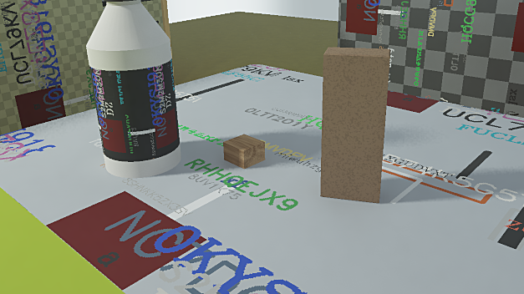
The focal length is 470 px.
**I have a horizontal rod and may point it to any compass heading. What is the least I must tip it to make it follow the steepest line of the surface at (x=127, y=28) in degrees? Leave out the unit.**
57

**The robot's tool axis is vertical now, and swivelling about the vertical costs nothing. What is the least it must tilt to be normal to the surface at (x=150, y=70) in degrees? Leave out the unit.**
89

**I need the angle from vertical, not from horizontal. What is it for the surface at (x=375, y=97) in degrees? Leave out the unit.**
0

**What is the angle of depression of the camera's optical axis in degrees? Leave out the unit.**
24

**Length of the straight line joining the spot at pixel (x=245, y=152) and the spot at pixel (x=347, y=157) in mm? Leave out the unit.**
95

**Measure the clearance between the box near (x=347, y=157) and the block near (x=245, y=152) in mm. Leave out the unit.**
65

